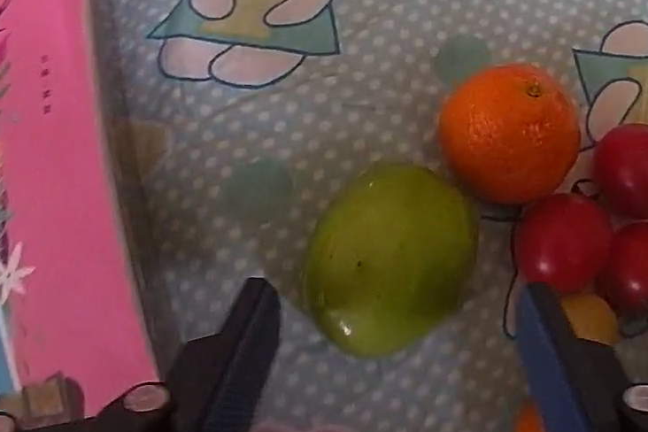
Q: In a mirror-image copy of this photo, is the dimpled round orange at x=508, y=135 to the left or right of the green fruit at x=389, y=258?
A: left
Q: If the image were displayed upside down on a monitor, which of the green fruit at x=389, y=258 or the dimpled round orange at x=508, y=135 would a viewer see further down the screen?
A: the dimpled round orange
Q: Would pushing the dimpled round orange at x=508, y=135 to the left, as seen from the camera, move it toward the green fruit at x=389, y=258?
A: yes
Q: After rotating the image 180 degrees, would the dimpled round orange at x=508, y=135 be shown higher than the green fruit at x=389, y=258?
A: no
